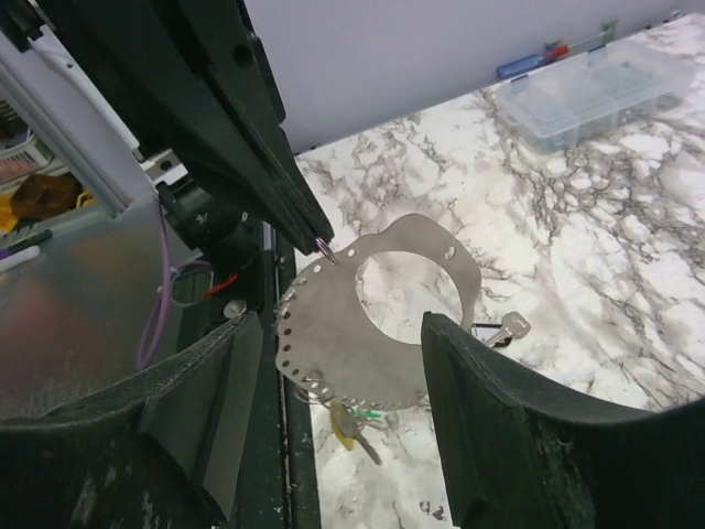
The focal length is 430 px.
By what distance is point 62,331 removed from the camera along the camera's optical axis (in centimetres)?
60.5

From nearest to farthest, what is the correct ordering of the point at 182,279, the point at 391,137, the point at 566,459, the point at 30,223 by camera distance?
the point at 566,459, the point at 182,279, the point at 391,137, the point at 30,223

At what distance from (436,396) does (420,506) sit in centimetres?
24.9

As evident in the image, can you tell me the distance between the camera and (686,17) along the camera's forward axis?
0.681 metres

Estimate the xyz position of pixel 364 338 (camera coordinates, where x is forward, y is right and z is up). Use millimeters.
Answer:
(207, 4, -34)

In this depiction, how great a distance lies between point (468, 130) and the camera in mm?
643

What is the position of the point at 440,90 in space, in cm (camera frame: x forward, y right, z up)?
(76.9, 15.1, 31.6)

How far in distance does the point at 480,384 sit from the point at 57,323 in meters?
0.708

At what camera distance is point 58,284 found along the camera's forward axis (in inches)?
27.12

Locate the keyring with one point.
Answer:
(321, 331)

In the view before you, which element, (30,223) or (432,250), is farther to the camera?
(30,223)

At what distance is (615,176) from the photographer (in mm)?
496

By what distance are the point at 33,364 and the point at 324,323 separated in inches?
22.56

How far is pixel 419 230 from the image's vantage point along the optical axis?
221mm

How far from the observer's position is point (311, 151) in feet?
2.426

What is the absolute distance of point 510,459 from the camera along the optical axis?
6.5 centimetres

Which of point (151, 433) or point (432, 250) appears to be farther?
point (432, 250)

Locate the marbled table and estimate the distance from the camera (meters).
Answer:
(617, 276), 0.409 meters

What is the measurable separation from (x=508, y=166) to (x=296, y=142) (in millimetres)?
394
